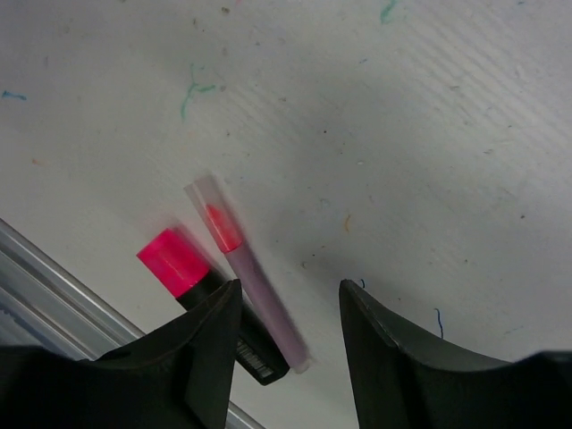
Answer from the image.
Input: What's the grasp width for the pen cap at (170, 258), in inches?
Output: Around 1.2 inches
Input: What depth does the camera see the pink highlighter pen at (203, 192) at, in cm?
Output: Around 18.1 centimetres
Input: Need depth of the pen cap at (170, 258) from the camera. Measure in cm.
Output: Around 18.3 centimetres
